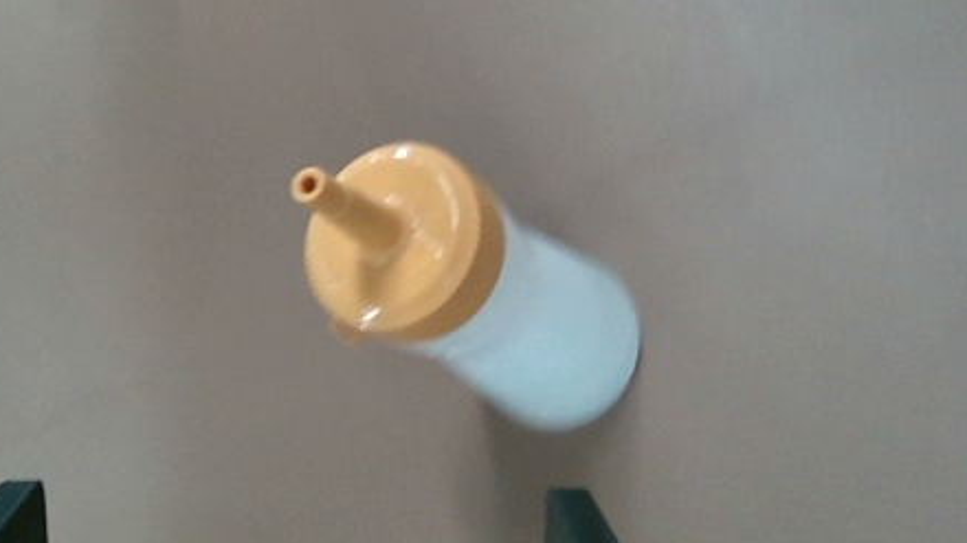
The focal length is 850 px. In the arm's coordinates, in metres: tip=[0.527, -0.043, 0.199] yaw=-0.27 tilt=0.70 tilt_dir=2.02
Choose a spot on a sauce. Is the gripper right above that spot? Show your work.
Sauce: pixel (469, 291)
Spot straight below the gripper: (582, 518)
Error right in the image ≈ 0.017 m (as if seen from straight overhead; perspective puts the point's pixel left of the landing spot)
Error up in the image ≈ 0.052 m
Image right, in the arm's axes = (cos(yaw), sin(yaw)) = (cos(-0.27), sin(-0.27)) = (0.964, -0.267)
Image up, in the arm's axes = (-sin(yaw), cos(yaw)) = (0.267, 0.964)
Move = error right * image right + error up * image up = 0.017 * (0.964, -0.267) + 0.052 * (0.267, 0.964) = (0.030, 0.046) m
Goal = tip + move = (0.527, -0.043) + (0.030, 0.046) = (0.557, 0.003) m
Distance to move = sqrt(0.030^2 + 0.046^2) = 0.055 m
Lined up (within 0.02 m)? 0.055 >= 0.02, so no
